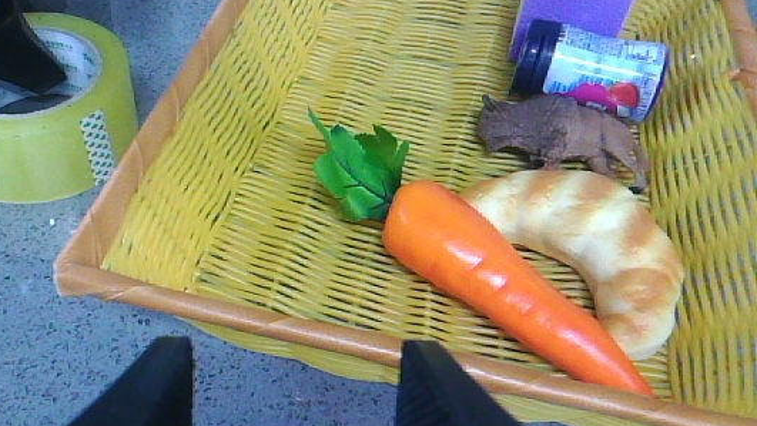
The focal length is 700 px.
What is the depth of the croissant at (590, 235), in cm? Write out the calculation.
True size ≈ 9.4 cm
Endpoints: (523, 171), (675, 317)
Apparent size = √((675 - 523)² + (317 - 171)²) = 211 px
Distance = focal length · true size / apparent size = 700 · 9.4 / 211 = 31.2 cm
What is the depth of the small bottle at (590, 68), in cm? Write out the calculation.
True size ≈ 4.0 cm
Endpoints: (582, 103), (598, 35)
Apparent size = √((598 - 582)² + (103 - 35)²) = 70 px
Distance = focal length · true size / apparent size = 700 · 4.0 / 70 = 40.0 cm
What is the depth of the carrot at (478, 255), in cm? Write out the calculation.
True size ≈ 3.6 cm
Endpoints: (445, 291), (499, 233)
Apparent size = √((499 - 445)² + (291 - 233)²) = 79 px
Distance = focal length · true size / apparent size = 700 · 3.6 / 79 = 31.9 cm
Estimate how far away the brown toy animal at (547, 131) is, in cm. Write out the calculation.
True size ≈ 9.0 cm
Endpoints: (480, 115), (644, 154)
Apparent size = √((644 - 480)² + (154 - 115)²) = 169 px
Distance = focal length · true size / apparent size = 700 · 9.0 / 169 = 37.3 cm
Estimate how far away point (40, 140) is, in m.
0.35
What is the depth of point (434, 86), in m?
0.44
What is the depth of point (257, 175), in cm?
37.5
